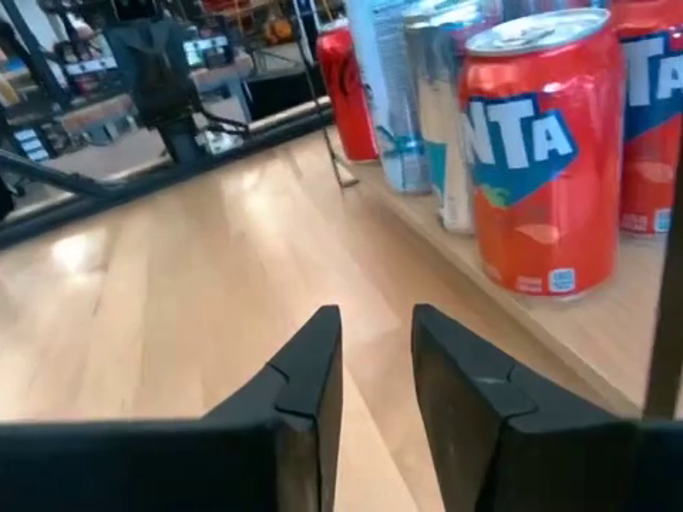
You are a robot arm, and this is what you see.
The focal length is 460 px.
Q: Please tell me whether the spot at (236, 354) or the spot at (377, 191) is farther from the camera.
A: spot at (377, 191)
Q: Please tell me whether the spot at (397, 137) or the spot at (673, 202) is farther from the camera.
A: spot at (397, 137)
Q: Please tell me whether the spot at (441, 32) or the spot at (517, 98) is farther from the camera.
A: spot at (441, 32)
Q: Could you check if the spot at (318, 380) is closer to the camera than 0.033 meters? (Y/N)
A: N
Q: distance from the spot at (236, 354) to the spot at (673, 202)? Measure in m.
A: 0.269
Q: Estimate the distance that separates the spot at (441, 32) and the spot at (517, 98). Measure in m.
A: 0.075
